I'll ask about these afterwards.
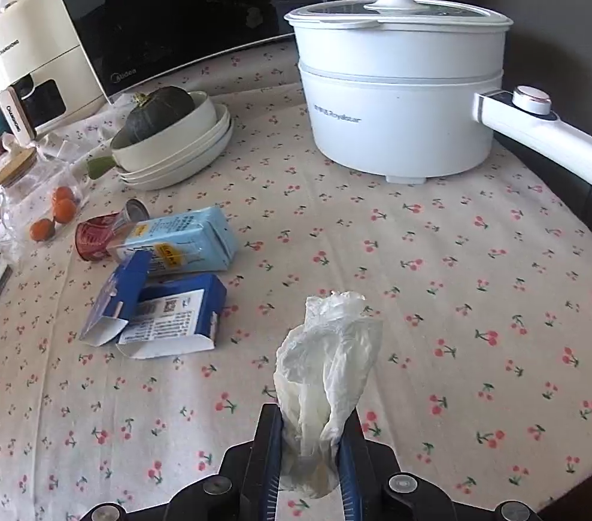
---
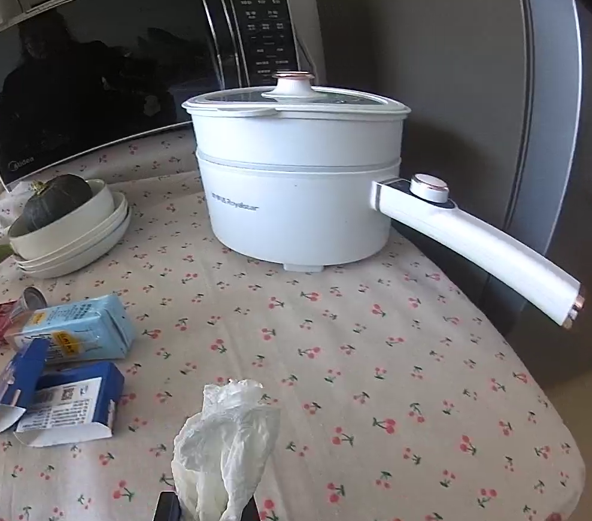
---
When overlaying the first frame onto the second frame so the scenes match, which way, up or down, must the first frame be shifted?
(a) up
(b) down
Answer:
b
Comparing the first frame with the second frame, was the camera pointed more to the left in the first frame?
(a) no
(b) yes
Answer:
b
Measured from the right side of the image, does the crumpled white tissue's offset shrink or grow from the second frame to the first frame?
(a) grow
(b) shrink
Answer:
b
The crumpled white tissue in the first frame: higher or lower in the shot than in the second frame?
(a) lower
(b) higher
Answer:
b
